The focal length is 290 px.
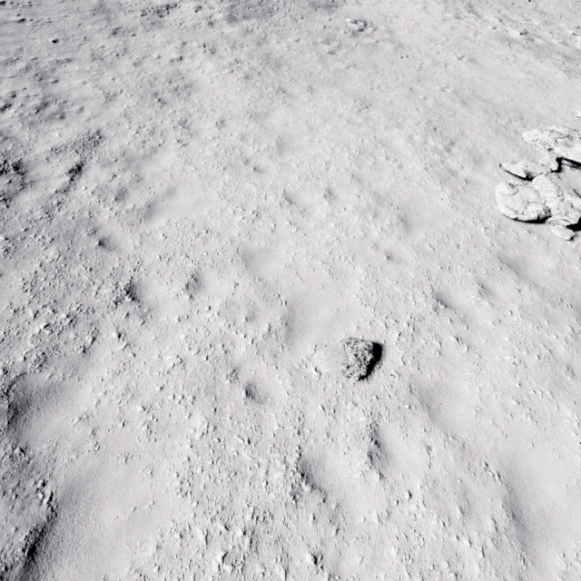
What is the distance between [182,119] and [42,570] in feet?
32.1

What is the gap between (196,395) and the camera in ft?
14.5

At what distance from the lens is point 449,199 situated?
7.86 m

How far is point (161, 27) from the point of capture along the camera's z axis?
11602mm

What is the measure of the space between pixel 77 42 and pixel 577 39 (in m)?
28.1

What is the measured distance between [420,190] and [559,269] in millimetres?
3695

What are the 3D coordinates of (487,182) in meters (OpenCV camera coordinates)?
(5.71, -3.14, 8.41)

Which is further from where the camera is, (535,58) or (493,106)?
(535,58)

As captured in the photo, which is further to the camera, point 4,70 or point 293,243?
point 4,70

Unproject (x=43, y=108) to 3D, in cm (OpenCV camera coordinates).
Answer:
(-642, -473, 754)

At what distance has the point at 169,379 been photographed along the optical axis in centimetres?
449

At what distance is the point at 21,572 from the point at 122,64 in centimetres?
1250

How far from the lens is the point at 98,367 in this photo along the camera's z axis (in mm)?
4438

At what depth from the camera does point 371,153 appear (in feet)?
28.7

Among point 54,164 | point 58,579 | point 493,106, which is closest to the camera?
point 58,579

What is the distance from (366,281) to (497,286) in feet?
9.62

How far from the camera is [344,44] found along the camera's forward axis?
1356 cm

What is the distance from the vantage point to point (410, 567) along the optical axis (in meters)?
3.58

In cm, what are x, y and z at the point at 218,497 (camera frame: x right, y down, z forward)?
(-92, 265, 371)

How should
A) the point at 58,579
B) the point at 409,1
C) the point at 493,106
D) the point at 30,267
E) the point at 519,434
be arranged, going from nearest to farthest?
the point at 58,579
the point at 519,434
the point at 30,267
the point at 493,106
the point at 409,1

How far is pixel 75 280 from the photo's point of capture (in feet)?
17.0

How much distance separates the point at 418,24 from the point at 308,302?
20.8 meters

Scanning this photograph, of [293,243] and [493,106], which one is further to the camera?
[493,106]
